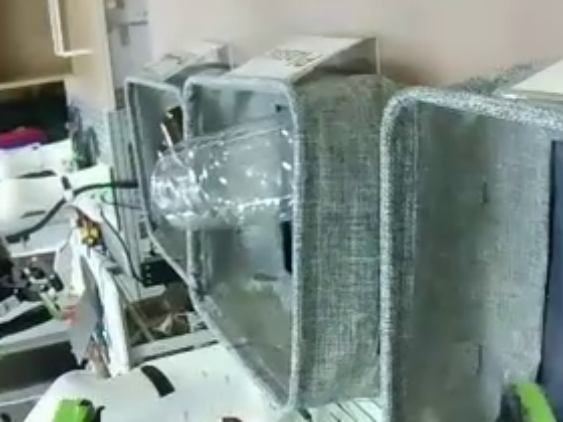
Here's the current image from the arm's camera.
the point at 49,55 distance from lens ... 2517 millimetres
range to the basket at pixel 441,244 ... 386 millimetres
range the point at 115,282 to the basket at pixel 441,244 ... 2454 millimetres
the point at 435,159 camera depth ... 363 millimetres
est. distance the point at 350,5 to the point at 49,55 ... 2223 millimetres
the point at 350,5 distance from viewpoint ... 524 millimetres
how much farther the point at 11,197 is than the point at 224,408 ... 1277 millimetres
